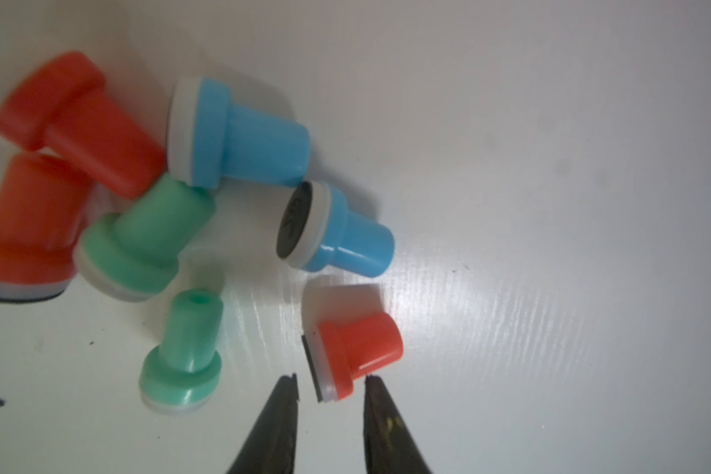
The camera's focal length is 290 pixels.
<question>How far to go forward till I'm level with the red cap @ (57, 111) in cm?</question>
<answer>1.0 centimetres</answer>
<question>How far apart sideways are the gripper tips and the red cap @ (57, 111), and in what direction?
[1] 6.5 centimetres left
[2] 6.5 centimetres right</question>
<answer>1</answer>
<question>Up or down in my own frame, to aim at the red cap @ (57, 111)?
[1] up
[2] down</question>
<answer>1</answer>
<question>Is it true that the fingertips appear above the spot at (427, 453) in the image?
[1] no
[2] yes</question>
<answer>2</answer>
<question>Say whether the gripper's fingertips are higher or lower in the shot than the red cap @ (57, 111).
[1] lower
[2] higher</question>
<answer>1</answer>
